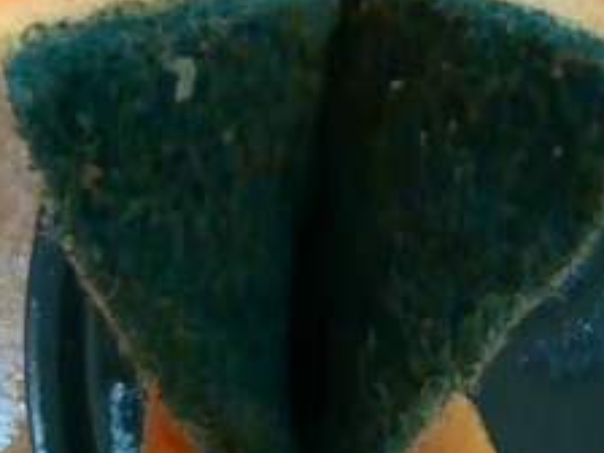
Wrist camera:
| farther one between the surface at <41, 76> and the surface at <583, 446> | the surface at <583, 446> |
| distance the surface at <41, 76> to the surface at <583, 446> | 27 centimetres |
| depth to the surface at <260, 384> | 7 centimetres |
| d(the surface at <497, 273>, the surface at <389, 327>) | 1 centimetre |
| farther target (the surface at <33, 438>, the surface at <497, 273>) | the surface at <33, 438> |
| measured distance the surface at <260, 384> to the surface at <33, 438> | 20 centimetres |
